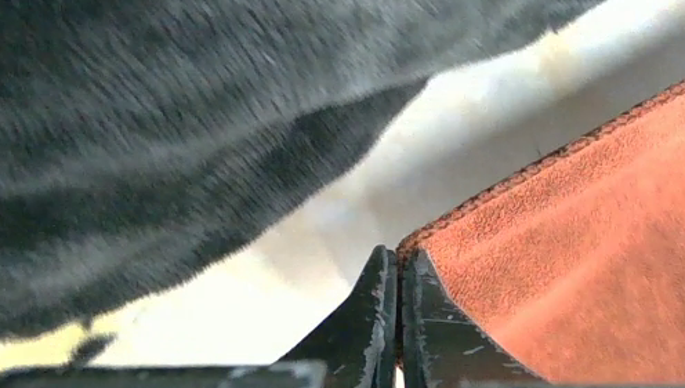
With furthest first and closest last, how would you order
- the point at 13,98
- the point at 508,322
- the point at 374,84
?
the point at 508,322
the point at 374,84
the point at 13,98

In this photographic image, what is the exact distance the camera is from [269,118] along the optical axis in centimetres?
11.9

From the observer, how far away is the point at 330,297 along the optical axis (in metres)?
0.24

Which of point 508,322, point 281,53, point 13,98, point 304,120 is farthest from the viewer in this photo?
point 508,322

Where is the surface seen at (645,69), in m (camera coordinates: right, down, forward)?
(0.127, -0.052, 0.237)

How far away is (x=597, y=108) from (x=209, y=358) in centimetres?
18.4

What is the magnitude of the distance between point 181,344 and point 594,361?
0.528 feet

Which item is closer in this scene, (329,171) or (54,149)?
(54,149)

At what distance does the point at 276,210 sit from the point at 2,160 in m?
0.11

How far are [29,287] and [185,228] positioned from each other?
43 mm

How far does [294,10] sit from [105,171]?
45 mm

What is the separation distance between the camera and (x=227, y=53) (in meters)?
0.10

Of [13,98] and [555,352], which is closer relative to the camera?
[13,98]

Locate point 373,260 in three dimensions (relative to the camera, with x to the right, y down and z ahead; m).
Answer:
(0.007, 0.015, 0.136)

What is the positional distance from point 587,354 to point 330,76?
0.558ft

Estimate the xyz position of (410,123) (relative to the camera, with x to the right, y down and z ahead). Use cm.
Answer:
(2.8, -2.8, 23.6)

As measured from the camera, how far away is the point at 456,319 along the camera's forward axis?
97mm

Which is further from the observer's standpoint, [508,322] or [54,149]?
[508,322]

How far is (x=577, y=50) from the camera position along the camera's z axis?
0.24m

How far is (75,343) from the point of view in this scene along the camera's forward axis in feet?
0.66

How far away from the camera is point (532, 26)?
19.0cm

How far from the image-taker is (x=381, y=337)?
9.2cm

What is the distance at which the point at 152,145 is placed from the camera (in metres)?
0.11
